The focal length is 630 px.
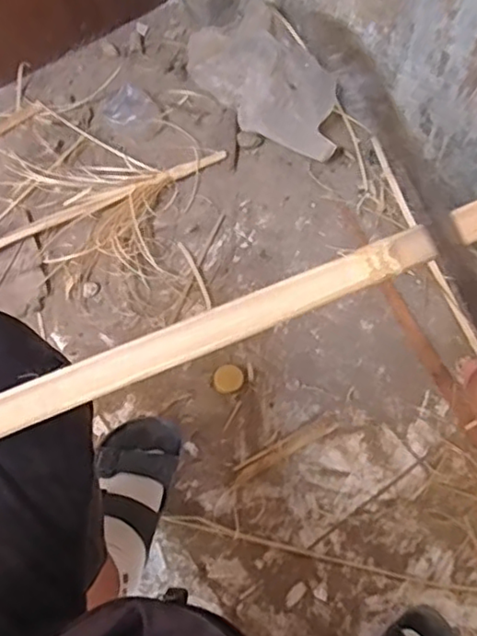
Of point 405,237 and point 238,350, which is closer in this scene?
point 405,237

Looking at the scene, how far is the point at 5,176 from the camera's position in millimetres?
982

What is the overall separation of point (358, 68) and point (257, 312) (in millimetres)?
146

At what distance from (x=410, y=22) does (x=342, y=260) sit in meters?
0.581

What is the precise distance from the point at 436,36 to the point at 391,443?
0.515 meters

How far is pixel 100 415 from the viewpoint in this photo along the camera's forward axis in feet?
2.728

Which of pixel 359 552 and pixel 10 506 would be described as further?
pixel 359 552

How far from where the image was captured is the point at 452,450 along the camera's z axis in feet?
2.625

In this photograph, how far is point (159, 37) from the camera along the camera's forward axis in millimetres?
1111

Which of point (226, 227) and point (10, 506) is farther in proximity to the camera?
point (226, 227)

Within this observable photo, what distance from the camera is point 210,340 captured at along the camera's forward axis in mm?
372

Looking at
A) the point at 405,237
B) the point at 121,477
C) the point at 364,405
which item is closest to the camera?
the point at 405,237

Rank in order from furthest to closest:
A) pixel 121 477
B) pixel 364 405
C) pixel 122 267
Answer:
pixel 122 267, pixel 364 405, pixel 121 477

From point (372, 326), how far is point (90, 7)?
721 mm

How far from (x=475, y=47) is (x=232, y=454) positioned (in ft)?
1.888

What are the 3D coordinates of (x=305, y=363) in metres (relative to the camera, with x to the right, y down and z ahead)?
(0.091, 0.061, 0.857)

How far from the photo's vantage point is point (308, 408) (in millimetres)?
829

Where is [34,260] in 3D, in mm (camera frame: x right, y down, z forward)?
(-298, -83, 919)

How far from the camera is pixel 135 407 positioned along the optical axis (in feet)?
2.743

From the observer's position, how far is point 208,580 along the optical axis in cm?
74.7

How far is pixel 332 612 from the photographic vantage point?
2.383 ft

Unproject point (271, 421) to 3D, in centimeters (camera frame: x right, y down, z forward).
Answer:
(4.3, 13.4, 82.1)

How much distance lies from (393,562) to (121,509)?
1.075 feet
